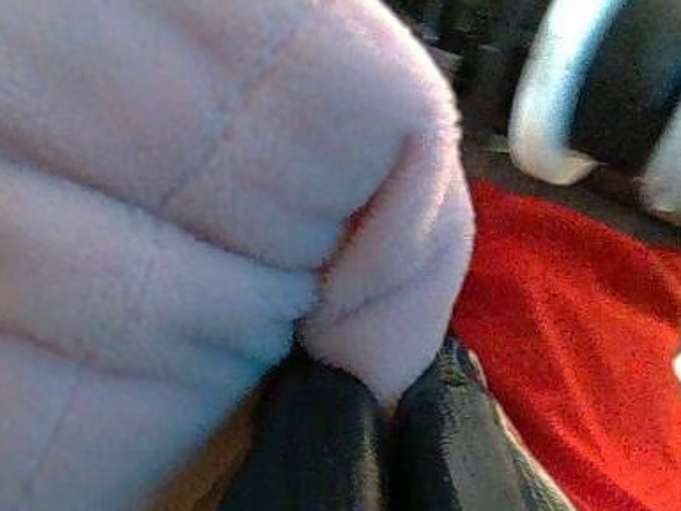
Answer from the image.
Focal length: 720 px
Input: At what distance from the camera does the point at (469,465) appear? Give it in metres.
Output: I'd estimate 0.064m.
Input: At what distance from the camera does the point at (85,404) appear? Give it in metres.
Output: I'd estimate 0.066m.
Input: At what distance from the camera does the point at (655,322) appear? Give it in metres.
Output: I'd estimate 0.854m.
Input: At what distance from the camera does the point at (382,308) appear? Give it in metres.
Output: I'd estimate 0.076m.
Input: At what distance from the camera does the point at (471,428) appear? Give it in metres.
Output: I'd estimate 0.067m.
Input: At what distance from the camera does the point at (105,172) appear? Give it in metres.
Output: I'd estimate 0.064m.
